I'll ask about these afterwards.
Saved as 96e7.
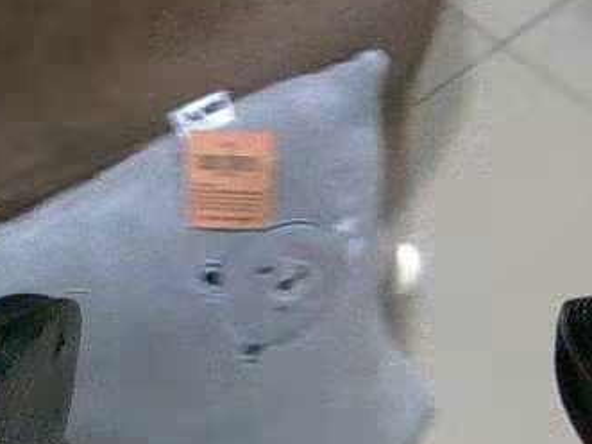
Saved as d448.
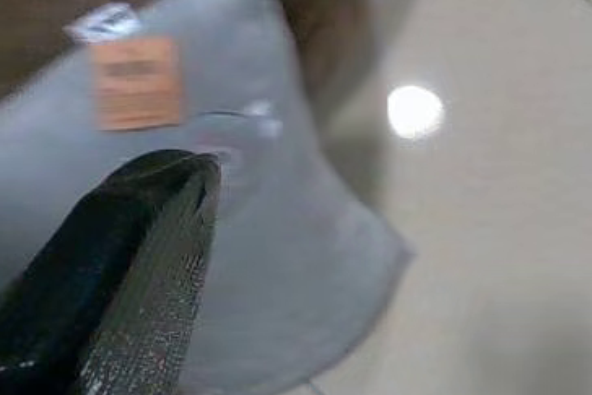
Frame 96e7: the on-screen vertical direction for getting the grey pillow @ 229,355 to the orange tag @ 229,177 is up
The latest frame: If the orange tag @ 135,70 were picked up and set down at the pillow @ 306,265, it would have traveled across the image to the right.
